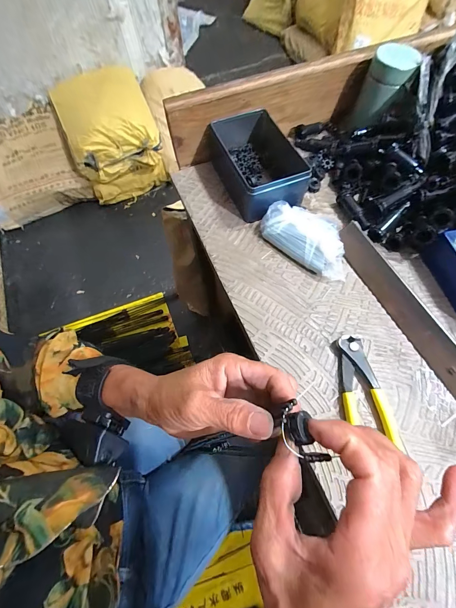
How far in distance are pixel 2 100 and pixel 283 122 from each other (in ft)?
5.385

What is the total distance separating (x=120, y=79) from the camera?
1.347 metres

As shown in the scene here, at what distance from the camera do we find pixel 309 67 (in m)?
0.412

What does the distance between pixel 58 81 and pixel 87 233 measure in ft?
2.535

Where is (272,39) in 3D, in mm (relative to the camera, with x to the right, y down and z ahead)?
(304, -1815, 1968)

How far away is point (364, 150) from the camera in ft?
1.443

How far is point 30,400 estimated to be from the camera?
0.299 meters

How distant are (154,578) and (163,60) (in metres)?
2.004

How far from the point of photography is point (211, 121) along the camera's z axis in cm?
42.5

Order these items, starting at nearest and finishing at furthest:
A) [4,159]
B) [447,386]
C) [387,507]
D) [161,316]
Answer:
[387,507] < [447,386] < [161,316] < [4,159]

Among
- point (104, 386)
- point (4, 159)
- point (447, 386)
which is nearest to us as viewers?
point (104, 386)

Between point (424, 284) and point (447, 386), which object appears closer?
point (447, 386)

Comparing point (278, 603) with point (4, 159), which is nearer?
point (278, 603)

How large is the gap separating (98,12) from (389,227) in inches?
67.17

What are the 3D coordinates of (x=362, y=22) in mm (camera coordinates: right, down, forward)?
(676, -1411, 1439)

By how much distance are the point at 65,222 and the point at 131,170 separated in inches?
16.21

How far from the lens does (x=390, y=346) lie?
0.341 m

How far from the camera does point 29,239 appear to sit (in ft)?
4.463

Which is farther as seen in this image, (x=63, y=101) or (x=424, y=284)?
(x=63, y=101)

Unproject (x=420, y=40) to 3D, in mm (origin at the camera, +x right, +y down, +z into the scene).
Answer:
(298, -408, 444)

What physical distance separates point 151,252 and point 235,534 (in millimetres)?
1111

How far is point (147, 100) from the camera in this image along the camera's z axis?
1499 millimetres

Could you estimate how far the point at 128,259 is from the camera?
4.338ft
